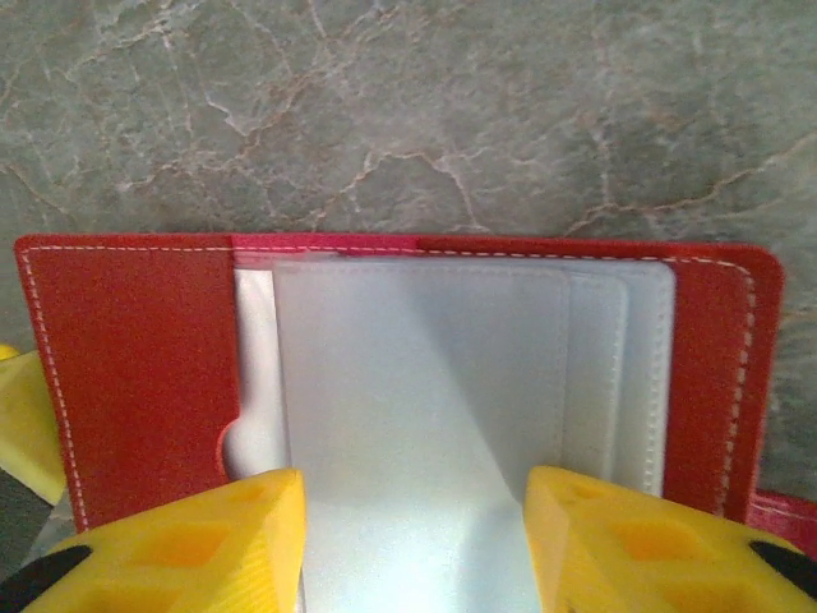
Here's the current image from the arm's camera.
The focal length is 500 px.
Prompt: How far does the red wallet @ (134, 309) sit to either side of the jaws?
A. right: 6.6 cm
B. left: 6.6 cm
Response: B

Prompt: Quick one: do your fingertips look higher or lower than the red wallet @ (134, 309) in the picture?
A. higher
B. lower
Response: B

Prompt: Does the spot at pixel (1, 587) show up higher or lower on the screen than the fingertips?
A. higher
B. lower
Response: B

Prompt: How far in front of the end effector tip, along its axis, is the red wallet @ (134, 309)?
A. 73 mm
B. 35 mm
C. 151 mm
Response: B

